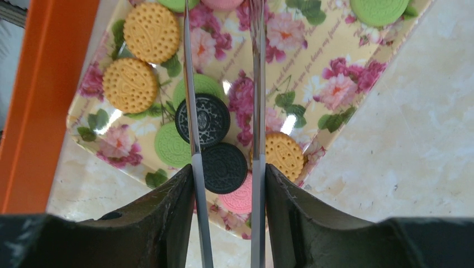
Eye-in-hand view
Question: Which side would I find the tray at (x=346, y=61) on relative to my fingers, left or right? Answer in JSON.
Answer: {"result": "right"}

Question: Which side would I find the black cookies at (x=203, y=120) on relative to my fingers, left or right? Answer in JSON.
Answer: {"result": "left"}

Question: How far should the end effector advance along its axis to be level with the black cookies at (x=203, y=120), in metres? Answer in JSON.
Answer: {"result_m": 0.059}

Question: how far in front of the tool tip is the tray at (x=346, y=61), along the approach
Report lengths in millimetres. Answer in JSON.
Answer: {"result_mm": 104}

